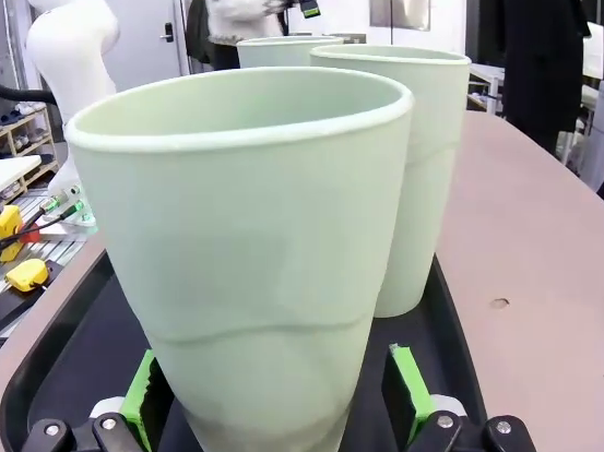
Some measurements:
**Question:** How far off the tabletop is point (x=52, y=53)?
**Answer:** It's 18.3 cm up.

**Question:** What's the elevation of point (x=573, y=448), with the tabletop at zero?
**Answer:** Its height is 0.0 cm.

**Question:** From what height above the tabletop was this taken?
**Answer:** It's 17.8 cm up.

